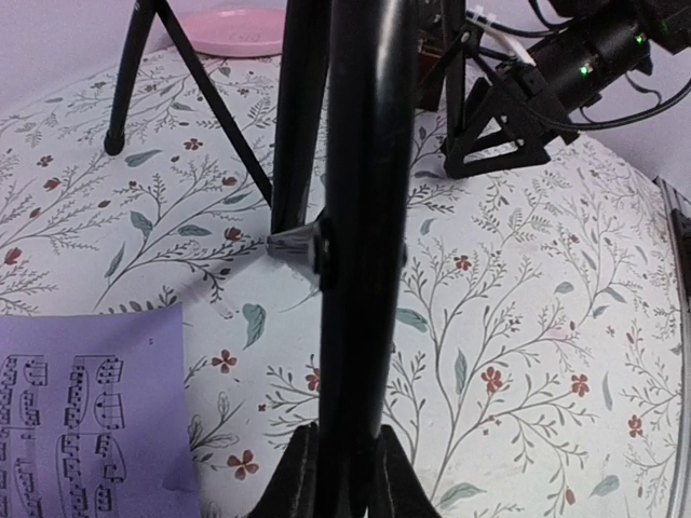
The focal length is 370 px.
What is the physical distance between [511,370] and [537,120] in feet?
0.541

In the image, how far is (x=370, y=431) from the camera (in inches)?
2.77

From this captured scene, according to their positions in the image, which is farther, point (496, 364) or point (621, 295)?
point (621, 295)

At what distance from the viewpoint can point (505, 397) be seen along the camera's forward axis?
7.60 inches

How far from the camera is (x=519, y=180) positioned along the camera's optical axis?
0.343 metres

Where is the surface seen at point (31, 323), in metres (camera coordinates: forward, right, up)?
(0.163, -0.185, -0.041)

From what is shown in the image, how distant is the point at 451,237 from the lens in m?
0.269

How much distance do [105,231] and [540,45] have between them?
1.133 feet

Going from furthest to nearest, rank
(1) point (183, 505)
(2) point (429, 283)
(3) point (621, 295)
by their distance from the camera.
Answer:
(3) point (621, 295)
(2) point (429, 283)
(1) point (183, 505)

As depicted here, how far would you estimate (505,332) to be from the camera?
0.730 ft

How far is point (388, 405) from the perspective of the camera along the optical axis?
181 mm

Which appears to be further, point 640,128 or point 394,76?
point 640,128

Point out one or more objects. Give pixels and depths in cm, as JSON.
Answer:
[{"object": "white sheet-music page", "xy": [86, 421], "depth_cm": 14.1}]

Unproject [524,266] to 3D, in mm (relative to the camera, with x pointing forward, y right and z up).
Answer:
(265, 143, -9)

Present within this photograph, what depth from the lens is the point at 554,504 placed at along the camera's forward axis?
0.497 ft

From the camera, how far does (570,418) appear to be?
0.188 m

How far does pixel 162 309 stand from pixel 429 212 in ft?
0.668

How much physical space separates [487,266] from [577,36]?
190 millimetres
